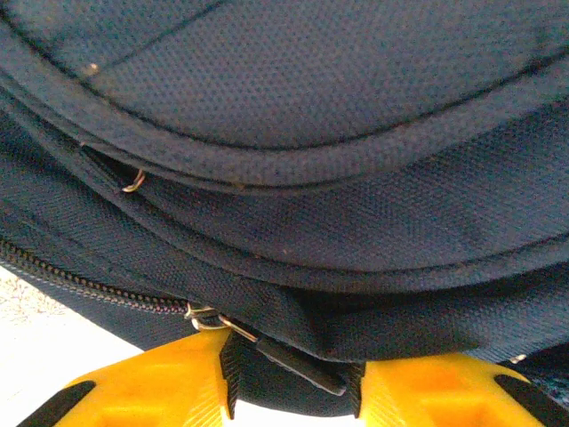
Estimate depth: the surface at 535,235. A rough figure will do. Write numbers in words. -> sixty millimetres
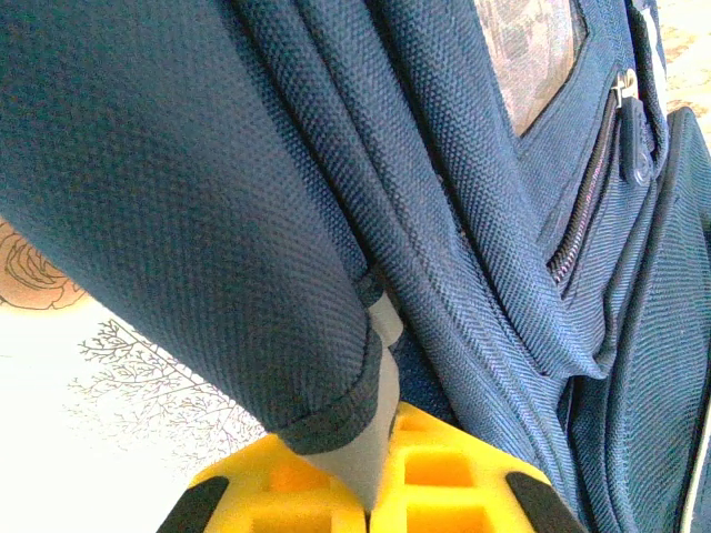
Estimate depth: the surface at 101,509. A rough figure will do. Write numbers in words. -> one hundred twenty-six millimetres
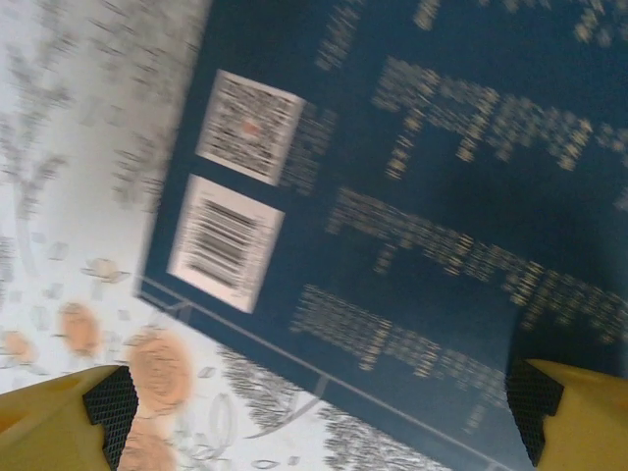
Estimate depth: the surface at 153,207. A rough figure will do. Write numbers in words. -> one hundred thirty-two millimetres
